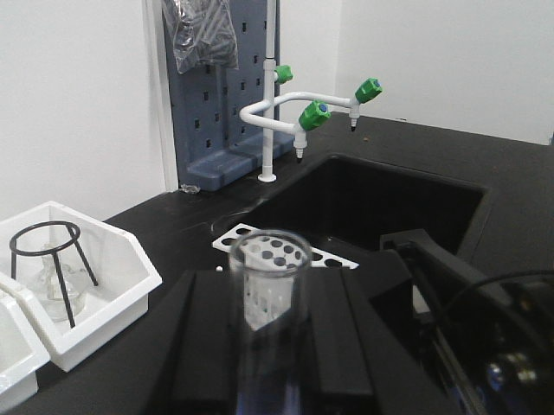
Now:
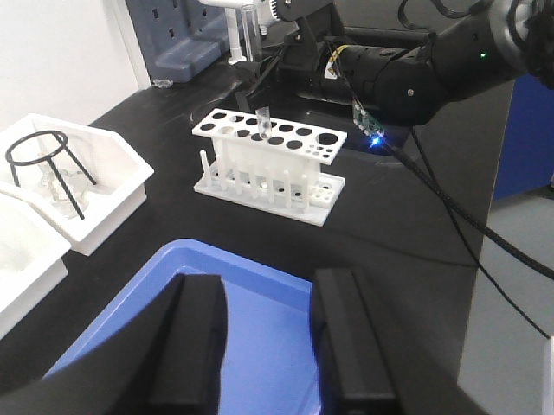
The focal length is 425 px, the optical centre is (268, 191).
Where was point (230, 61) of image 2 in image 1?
[260, 178]
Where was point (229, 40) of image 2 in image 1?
[263, 157]
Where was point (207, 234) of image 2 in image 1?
hidden
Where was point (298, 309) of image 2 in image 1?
out of view
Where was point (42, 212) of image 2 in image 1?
[30, 312]
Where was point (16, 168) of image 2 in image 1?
[18, 257]
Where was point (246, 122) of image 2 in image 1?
[270, 243]
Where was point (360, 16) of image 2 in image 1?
[392, 154]
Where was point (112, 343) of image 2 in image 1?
on the gripper
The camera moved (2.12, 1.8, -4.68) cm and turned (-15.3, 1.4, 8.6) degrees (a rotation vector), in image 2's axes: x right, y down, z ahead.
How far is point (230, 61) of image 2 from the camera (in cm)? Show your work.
In image 1: (260, 178)
Lens distortion: small
Without the rotation = (260, 178) rotated by (15.3, -1.4, -8.6) degrees = (238, 63)
Parallax in x = 238 − 230 = 8 px, too small to triangulate
Depth by eye ≈ 101.3 cm
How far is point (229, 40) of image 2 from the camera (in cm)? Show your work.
In image 1: (263, 157)
Lens distortion: small
Without the rotation = (263, 157) rotated by (15.3, -1.4, -8.6) degrees = (238, 40)
Parallax in x = 238 − 229 = 9 px, too small to triangulate
Depth by eye ≈ 97.7 cm
